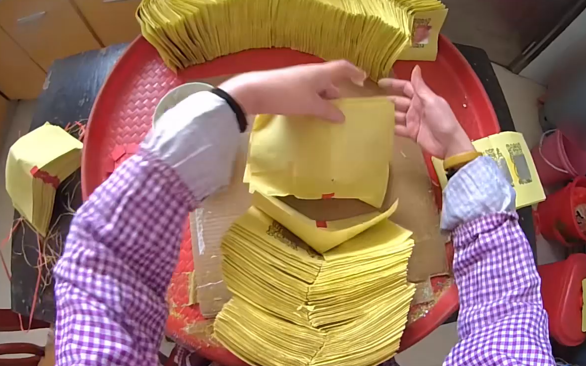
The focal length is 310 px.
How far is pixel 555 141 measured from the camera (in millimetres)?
1118

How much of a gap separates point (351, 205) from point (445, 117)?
18.9 cm

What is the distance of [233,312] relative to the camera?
29.2 centimetres

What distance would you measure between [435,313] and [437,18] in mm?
541

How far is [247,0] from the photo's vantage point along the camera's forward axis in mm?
437

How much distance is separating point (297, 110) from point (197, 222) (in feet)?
0.803

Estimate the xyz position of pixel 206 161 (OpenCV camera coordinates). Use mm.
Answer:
(-83, -21, 283)

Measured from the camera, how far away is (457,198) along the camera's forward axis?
35.5 centimetres

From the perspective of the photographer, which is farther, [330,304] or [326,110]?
[326,110]

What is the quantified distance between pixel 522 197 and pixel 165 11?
68.2 cm

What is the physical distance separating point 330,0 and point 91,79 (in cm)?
51.5

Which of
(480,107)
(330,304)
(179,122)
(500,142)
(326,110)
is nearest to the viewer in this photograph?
(179,122)

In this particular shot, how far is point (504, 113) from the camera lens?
0.557 meters

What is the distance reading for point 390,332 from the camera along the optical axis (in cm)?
29.2

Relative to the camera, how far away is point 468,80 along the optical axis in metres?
0.529

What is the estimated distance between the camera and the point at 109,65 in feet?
1.792

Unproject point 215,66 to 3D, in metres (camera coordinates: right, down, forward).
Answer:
(-0.147, -0.222, 0.540)

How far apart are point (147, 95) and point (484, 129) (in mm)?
654

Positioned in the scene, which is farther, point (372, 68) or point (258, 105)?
point (372, 68)

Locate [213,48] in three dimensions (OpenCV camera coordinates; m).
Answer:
(-0.147, -0.250, 0.515)

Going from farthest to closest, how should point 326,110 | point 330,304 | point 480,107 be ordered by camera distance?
point 480,107 > point 326,110 > point 330,304

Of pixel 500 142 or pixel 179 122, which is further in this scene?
pixel 500 142

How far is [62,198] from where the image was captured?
44.9cm
